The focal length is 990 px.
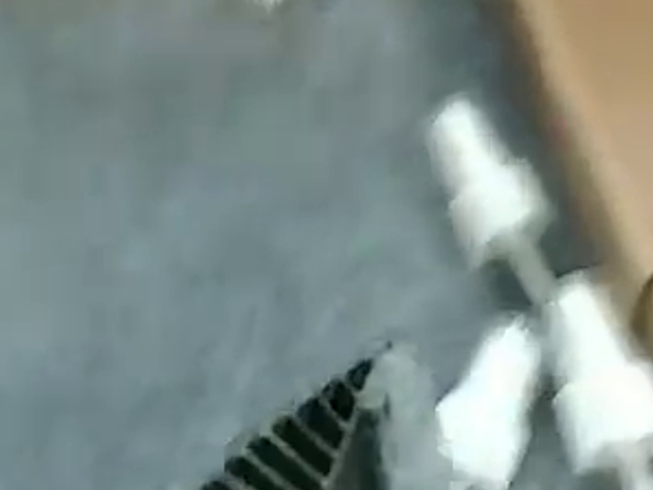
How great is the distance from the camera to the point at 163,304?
27.0 centimetres

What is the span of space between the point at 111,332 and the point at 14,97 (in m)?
0.09

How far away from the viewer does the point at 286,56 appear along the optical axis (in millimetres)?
316

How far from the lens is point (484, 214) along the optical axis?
253 millimetres

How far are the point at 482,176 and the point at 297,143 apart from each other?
0.06 meters

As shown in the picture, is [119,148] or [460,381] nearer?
[460,381]

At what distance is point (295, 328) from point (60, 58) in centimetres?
12.7

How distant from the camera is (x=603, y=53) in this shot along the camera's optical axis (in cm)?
29.9

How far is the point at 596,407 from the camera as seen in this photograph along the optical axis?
8.55 inches

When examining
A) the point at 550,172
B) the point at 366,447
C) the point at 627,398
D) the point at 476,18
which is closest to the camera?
the point at 366,447

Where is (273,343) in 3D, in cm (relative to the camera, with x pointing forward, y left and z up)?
(26.0, 1.3, -2.6)

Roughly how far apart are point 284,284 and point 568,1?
0.13 metres

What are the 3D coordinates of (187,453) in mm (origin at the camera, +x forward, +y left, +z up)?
(246, 33, -50)

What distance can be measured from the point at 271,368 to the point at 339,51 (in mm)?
110

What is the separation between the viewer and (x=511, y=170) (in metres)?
0.26

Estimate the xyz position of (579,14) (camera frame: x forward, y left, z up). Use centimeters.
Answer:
(30.9, -8.0, 7.4)

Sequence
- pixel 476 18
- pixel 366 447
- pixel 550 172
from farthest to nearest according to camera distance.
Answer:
pixel 476 18, pixel 550 172, pixel 366 447

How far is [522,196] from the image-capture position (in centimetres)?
25.3

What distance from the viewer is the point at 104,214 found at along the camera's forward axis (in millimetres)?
289

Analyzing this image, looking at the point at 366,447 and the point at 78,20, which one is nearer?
the point at 366,447

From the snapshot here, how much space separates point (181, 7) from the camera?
0.33 meters

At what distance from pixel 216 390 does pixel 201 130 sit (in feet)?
0.28

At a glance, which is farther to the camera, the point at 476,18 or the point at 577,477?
the point at 476,18
